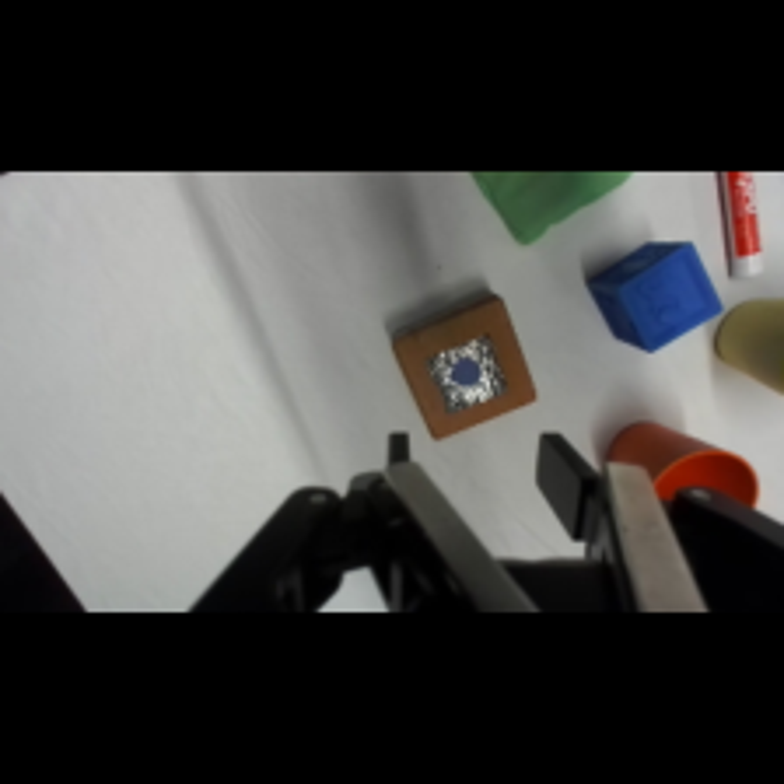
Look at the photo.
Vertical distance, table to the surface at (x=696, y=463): 3 cm
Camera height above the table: 36 cm
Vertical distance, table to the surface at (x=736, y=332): 2 cm
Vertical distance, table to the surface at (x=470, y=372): 4 cm
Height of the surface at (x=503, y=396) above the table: 4 cm
